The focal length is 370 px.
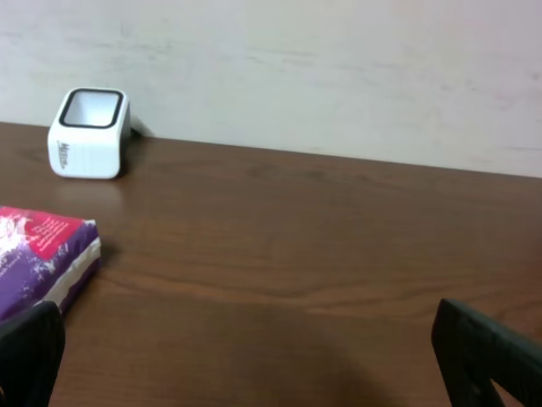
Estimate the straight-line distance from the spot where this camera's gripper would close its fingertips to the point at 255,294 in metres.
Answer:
0.24

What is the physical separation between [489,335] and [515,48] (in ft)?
1.95

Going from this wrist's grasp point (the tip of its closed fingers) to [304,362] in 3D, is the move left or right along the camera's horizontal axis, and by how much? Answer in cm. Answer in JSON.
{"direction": "right", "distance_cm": 3.2}

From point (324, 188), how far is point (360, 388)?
0.29 meters

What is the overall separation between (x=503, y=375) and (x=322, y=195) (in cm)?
42.5

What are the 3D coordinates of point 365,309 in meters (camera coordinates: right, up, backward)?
(0.083, -0.093, -0.331)

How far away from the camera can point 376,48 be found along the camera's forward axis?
0.53m

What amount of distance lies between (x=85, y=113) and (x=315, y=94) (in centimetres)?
32.9

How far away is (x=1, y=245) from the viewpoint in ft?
0.83

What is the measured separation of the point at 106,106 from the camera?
0.47 metres

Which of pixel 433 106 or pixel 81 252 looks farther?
pixel 433 106

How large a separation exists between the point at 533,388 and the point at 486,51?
0.59 meters

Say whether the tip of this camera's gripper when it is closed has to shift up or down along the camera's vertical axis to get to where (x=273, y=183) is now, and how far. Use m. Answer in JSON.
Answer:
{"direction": "up", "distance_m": 0.062}

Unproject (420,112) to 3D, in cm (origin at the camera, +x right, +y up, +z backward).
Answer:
(22.8, 14.0, -57.9)

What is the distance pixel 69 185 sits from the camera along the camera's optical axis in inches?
17.49

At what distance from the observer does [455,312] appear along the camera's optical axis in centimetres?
9.1

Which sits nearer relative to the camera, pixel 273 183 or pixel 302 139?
pixel 273 183

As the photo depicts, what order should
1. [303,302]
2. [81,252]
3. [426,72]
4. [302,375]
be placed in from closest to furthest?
[302,375] < [81,252] < [303,302] < [426,72]

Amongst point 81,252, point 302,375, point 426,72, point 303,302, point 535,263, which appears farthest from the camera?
point 426,72

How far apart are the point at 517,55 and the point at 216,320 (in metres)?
0.55

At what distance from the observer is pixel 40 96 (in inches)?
21.82

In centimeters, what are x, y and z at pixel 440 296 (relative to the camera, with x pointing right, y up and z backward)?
(15.9, -8.8, -35.7)

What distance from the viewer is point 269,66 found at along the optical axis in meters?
0.54

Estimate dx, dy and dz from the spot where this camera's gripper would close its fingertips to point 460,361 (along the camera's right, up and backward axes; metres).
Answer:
(0.052, -0.003, 0.005)

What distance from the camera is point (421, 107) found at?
575 mm

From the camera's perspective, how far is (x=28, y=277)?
0.24 meters

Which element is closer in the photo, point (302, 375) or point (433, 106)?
point (302, 375)
